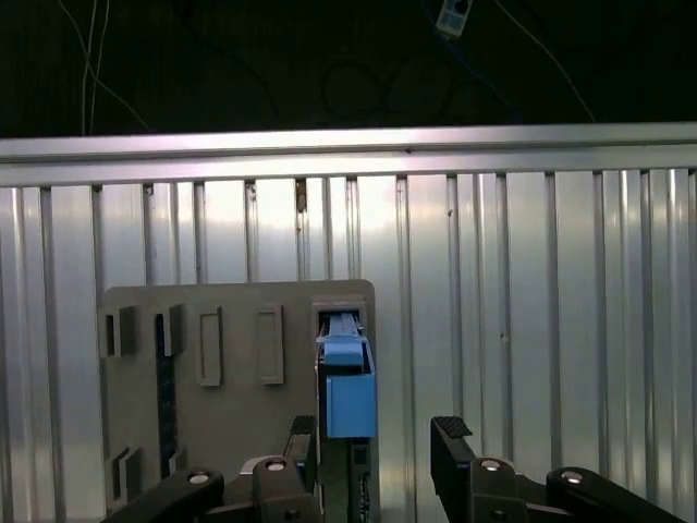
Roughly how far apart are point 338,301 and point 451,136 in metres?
0.158

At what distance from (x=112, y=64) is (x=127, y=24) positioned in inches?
4.57

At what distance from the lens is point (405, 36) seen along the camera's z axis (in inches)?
45.63

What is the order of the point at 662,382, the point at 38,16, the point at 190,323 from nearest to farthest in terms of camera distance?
the point at 190,323 → the point at 662,382 → the point at 38,16

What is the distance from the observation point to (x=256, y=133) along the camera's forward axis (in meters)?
0.336

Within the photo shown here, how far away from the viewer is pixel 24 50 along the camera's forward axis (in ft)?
3.799

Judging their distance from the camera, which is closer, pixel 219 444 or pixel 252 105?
pixel 219 444

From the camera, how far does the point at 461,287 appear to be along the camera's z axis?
0.344 m

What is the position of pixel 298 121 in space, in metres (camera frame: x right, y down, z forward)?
(-0.129, -0.395, 1.163)

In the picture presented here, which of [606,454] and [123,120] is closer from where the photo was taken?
[606,454]

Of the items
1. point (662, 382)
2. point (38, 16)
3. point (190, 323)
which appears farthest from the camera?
point (38, 16)

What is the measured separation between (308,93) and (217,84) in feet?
0.815

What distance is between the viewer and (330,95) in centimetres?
116.1

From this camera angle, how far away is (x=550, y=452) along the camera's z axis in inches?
13.62

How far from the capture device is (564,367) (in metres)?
0.346

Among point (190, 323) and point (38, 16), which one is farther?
point (38, 16)

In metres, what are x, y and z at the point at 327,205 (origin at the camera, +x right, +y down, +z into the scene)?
(-0.015, -0.049, 0.342)

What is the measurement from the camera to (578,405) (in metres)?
0.346

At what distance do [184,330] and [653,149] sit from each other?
1.307ft

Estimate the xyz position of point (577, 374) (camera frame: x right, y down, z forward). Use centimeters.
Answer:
(18.7, 8.6, 34.6)

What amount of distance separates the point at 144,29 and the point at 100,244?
1089mm

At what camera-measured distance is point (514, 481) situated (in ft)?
0.354

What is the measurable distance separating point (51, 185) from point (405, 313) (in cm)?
29.4
